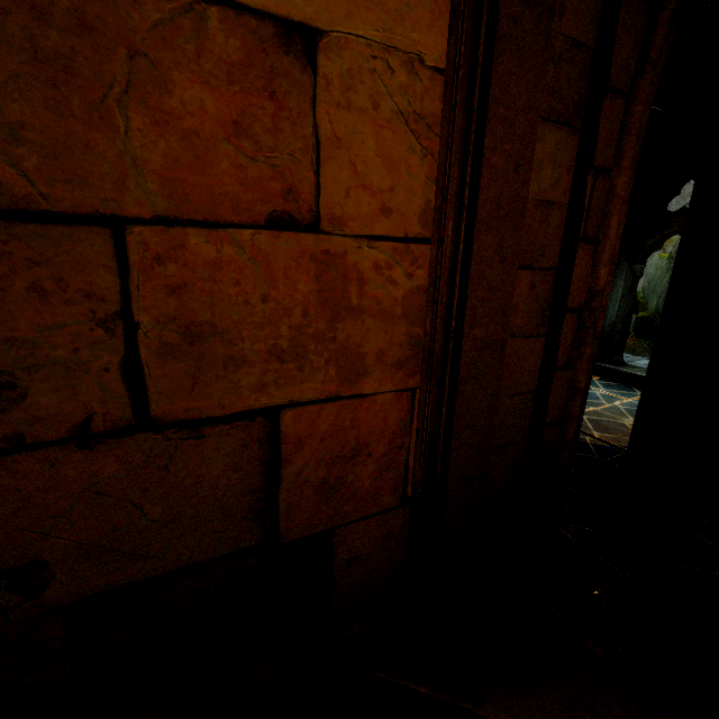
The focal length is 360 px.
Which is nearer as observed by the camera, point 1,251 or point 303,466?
point 1,251

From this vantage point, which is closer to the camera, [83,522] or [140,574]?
[83,522]

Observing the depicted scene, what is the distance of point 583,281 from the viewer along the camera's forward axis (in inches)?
81.5

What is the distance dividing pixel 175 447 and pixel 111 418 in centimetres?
24

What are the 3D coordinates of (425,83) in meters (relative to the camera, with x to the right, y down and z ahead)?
(0.27, -1.11, 1.45)

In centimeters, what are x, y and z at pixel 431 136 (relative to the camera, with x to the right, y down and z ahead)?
(31, -94, 152)

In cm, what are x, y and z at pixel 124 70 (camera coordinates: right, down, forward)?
(-68, -83, 104)

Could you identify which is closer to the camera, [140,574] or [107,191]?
[107,191]

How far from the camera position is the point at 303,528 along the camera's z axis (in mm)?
1734

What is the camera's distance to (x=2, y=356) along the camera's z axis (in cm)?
107

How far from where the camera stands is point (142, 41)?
1038 mm

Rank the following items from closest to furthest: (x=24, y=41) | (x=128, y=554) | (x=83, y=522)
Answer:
(x=24, y=41), (x=83, y=522), (x=128, y=554)

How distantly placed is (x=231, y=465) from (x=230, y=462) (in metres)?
0.02

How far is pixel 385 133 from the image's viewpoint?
143cm

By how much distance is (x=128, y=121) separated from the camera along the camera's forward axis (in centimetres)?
107

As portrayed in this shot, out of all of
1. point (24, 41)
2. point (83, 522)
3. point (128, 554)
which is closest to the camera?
point (24, 41)

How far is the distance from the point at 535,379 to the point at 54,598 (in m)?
2.50

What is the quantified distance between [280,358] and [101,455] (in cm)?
70

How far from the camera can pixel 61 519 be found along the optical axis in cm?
125

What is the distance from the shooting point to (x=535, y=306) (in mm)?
2059

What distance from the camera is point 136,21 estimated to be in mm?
1022

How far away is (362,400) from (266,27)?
1.41m

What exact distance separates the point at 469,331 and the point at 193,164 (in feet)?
4.26
